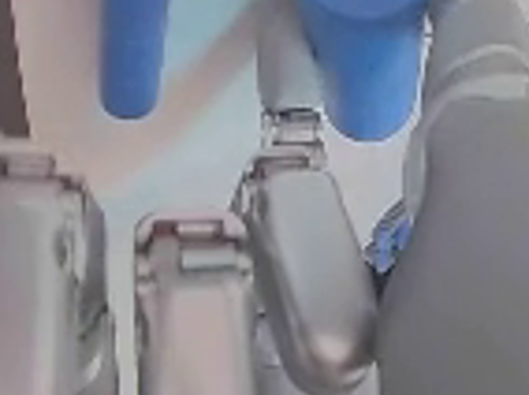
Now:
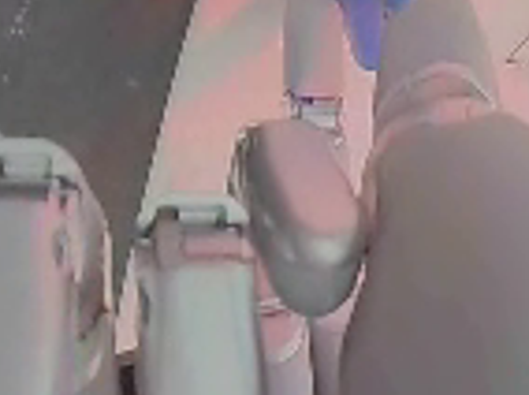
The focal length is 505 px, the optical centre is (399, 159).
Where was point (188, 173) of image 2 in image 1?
hidden
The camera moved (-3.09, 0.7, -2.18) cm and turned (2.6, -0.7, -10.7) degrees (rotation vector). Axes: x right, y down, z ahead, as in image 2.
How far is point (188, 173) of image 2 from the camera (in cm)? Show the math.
Match in image 1: hidden, so can't triangulate
Depth by eye ~ 17.0 cm
